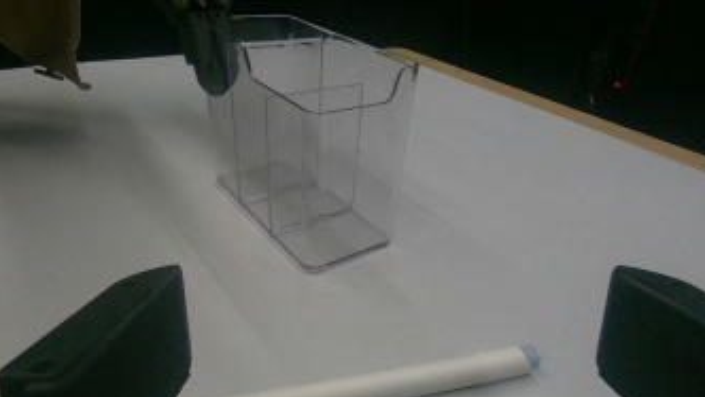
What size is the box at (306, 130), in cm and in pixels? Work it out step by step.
Actual size ≈ 13.1 cm
Edges: (287, 254), (323, 30)
Apparent size = √((323 - 287)² + (254 - 30)²) = 227 px
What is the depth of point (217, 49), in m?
0.250
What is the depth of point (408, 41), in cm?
140.1
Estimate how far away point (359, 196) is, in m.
0.238
